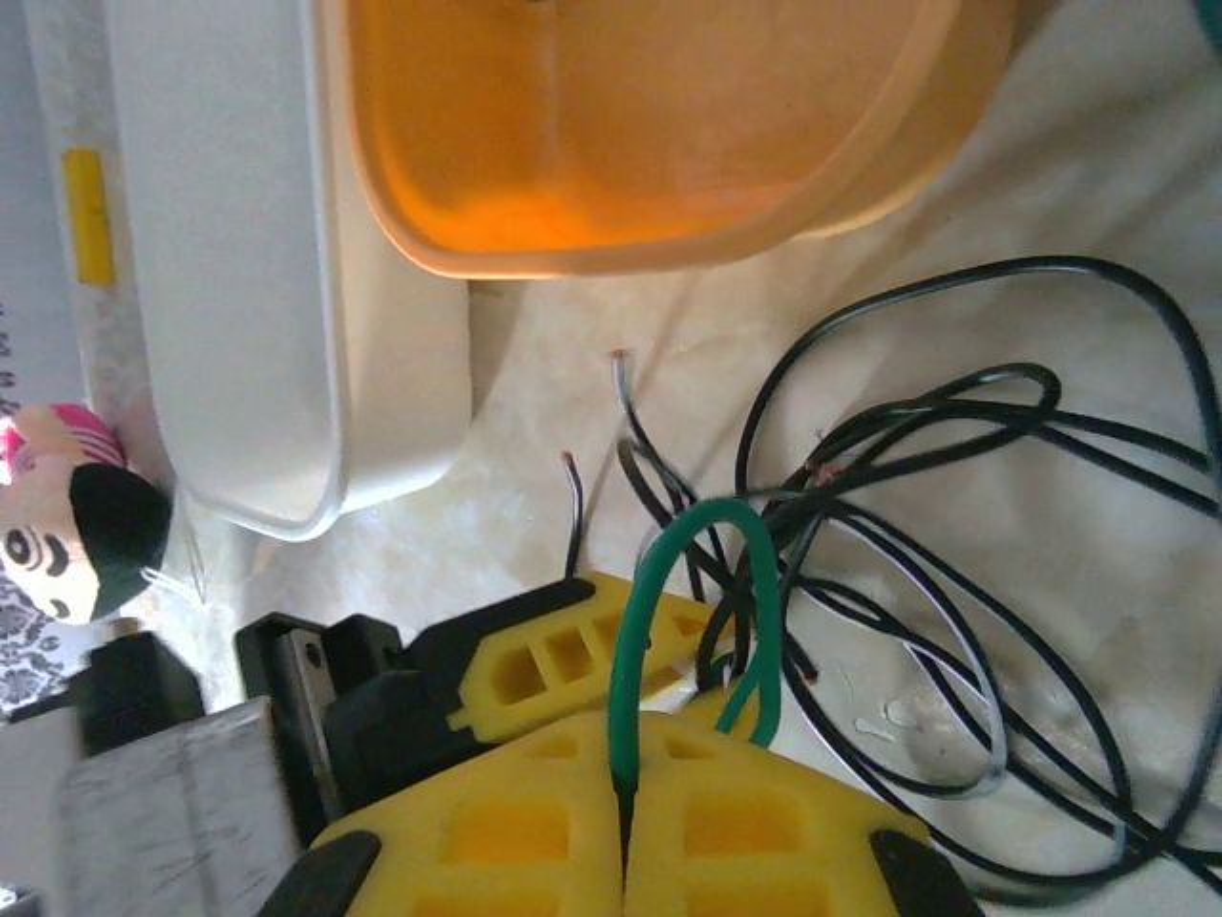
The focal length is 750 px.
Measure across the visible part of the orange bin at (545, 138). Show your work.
True size ≈ 15.2 cm
Edge pixels: (356, 138), (965, 138)
Size in the image = 965 - 356 = 609 px
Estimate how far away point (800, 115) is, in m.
0.185
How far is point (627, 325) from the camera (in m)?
0.235
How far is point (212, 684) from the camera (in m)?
0.523
